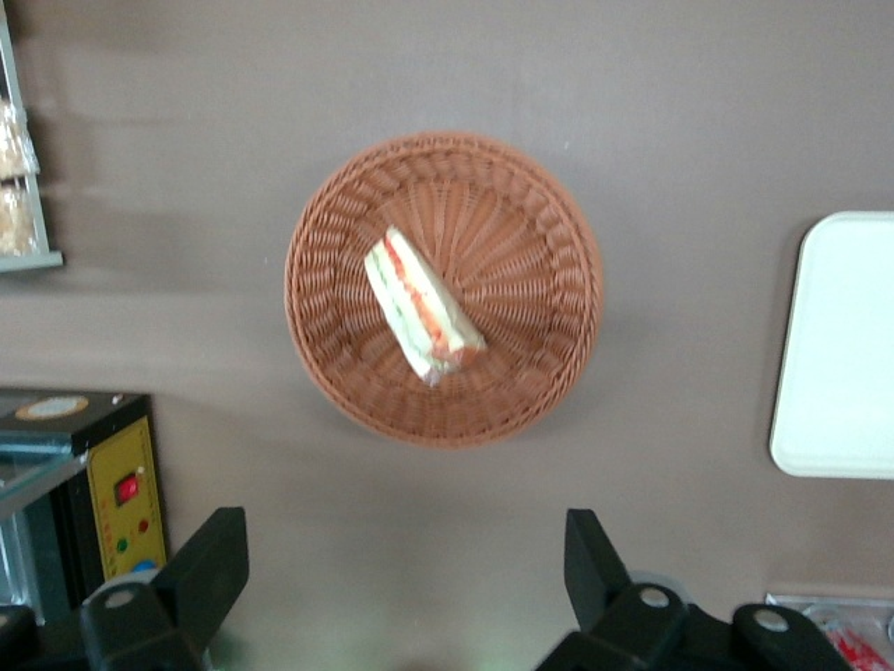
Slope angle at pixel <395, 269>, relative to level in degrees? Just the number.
45
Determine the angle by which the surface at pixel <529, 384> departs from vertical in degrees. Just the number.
36
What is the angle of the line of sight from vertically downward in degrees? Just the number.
14
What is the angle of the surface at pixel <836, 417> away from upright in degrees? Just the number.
90
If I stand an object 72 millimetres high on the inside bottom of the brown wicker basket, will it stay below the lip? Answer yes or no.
No
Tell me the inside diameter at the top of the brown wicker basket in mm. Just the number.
274
